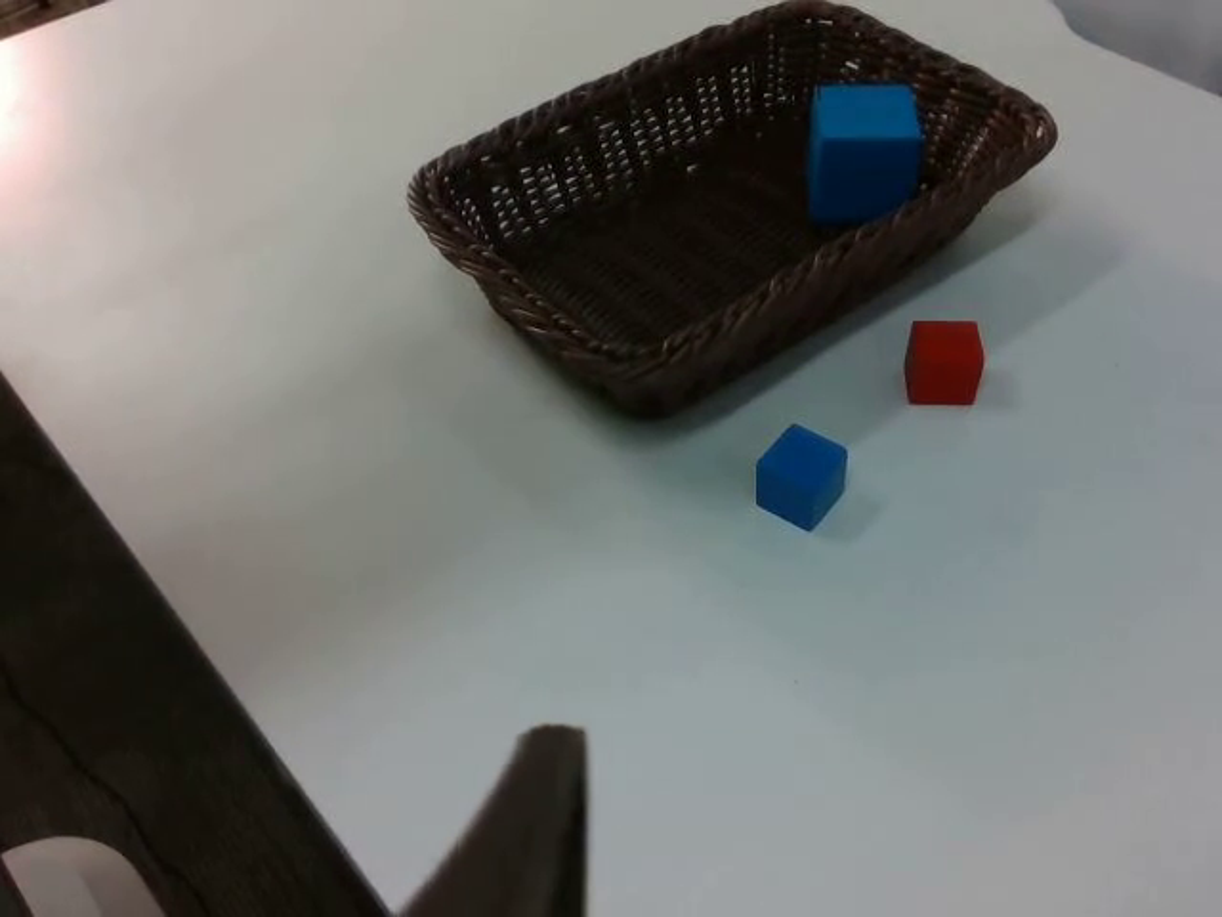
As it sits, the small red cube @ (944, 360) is 1 inch tall.
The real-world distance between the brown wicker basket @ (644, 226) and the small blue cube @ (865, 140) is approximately 5 inches.
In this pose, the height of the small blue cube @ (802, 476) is 1 inch.
